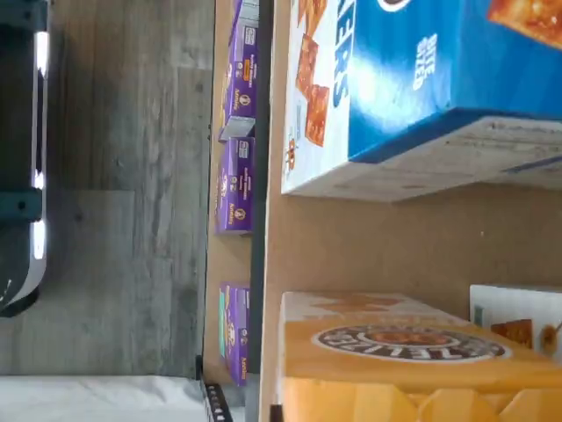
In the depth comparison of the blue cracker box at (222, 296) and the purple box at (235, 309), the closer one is the purple box.
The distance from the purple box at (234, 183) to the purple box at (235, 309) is eighteen centimetres.
